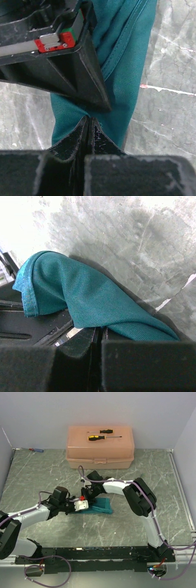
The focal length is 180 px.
the napkin located at x=91, y=298 lateral offset from jaws = Left: 0.8 cm
